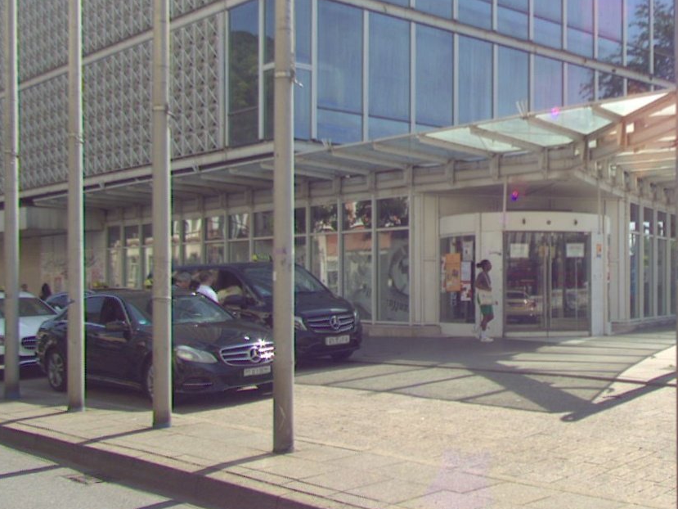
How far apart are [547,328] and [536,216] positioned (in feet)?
15.9

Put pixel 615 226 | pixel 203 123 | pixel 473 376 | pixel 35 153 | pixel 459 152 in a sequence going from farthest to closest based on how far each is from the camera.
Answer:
pixel 35 153
pixel 203 123
pixel 615 226
pixel 459 152
pixel 473 376

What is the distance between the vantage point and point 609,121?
1412 cm

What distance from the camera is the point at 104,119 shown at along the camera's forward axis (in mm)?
29194

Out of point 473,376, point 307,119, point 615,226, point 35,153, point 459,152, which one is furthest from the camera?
point 35,153

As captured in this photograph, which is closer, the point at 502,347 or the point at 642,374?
the point at 642,374

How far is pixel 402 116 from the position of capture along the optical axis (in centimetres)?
2398

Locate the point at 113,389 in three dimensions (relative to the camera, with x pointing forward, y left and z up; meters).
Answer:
(12.19, 3.15, -1.87)

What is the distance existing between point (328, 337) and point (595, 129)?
6094 mm

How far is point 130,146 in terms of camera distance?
27665 mm

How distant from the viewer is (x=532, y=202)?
64.2 ft

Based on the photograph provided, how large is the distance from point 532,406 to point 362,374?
4.13 meters

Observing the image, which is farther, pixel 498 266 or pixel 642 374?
pixel 498 266

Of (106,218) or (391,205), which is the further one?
(106,218)

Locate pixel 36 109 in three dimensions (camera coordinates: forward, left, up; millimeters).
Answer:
(33523, 11393, 5383)

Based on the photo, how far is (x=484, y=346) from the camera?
16.6m

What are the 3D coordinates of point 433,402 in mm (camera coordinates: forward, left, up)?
(9730, -1158, -1731)

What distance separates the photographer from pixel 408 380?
11.9m

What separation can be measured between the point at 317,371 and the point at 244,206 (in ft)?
37.0

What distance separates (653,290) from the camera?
998 inches

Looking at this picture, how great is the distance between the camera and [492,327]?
1764cm

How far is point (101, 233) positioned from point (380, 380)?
70.7ft

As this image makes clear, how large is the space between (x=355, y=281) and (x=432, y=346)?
5.20 metres
